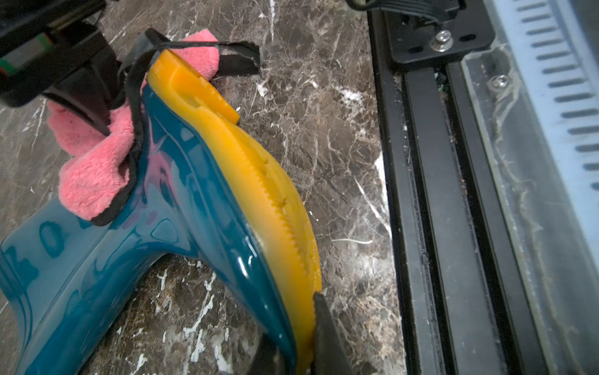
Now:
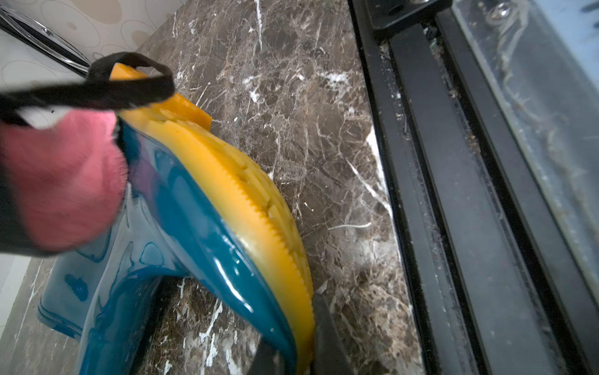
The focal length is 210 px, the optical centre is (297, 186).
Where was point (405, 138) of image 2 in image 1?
[408, 169]
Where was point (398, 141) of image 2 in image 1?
[403, 171]
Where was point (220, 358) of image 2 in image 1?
[208, 354]
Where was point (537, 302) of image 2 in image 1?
[495, 322]
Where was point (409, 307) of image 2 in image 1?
[399, 318]
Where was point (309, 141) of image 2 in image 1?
[318, 151]
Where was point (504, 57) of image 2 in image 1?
[497, 121]
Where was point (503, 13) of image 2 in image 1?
[501, 84]
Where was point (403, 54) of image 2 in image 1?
[415, 92]
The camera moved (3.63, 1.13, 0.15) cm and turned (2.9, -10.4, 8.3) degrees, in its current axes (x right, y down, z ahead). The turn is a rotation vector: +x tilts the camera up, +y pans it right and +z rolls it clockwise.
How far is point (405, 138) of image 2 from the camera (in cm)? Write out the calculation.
Match in image 1: (408, 169)
Lens distortion: small
With the camera's turn undone = (408, 169) rotated by (-2.9, 10.4, -8.3) degrees = (458, 158)
Disparity in x = 458 − 405 = 53 px
Pixels from centre = 458 − 297 = 161 px
Depth = (focal length × move right − pixels from centre × move ahead) / disparity = (210 × 3.63 − 161 × 0.15) / 53 = (762.3 − 24.15) / 53 = 738.15 / 53 = 13.9 cm
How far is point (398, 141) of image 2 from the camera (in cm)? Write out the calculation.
Match in image 1: (403, 171)
Lens distortion: small
With the camera's turn undone = (403, 171) rotated by (-2.9, 10.4, -8.3) degrees = (452, 161)
Disparity in x = 452 − 398 = 54 px
Pixels from centre = 452 − 297 = 155 px
Depth = (focal length × move right − pixels from centre × move ahead) / disparity = (210 × 3.63 − 155 × 0.15) / 54 = (762.3 − 23.25) / 54 = 739.05 / 54 = 13.7 cm
